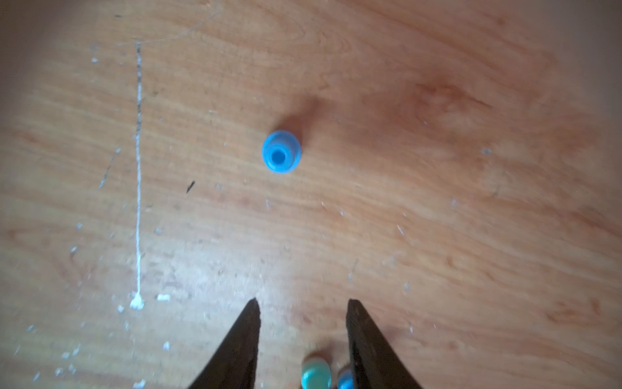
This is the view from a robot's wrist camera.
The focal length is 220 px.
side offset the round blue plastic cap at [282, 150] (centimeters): left 1.4
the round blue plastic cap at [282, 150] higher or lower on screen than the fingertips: higher
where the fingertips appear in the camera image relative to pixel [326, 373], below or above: above
